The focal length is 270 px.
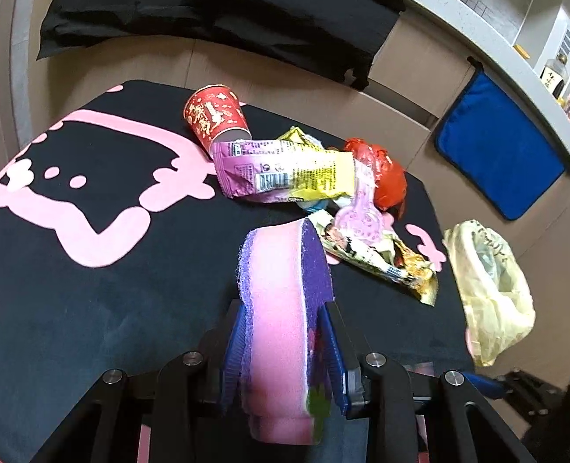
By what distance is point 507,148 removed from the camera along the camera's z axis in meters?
0.386

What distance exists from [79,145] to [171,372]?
30.7 centimetres

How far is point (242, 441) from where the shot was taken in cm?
12.8

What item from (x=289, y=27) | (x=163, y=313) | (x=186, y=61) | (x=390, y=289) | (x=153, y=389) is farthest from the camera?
(x=186, y=61)

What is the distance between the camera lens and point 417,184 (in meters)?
0.447

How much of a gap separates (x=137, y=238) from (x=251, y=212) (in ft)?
0.360

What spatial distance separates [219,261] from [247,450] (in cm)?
14.4

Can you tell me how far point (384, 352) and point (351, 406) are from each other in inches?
6.34

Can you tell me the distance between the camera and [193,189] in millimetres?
255

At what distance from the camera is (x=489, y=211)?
50.0 cm

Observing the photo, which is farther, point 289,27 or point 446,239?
point 446,239

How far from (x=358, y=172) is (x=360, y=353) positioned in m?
0.205

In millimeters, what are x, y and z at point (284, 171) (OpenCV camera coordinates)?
(-1, -53, 234)

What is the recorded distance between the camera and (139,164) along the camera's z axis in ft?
0.829

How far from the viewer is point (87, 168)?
0.736ft

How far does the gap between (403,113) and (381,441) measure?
0.483 m

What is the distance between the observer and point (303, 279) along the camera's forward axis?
0.116 metres

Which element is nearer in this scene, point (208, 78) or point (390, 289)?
point (390, 289)

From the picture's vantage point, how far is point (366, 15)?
28.3 centimetres

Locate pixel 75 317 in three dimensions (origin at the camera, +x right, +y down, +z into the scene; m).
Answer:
(-0.145, 0.059, 0.138)

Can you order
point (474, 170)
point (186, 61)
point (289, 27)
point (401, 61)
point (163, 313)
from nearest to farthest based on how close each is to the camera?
point (163, 313) → point (289, 27) → point (401, 61) → point (186, 61) → point (474, 170)

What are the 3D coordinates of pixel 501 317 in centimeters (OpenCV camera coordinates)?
(31.5, 12.3, 28.3)
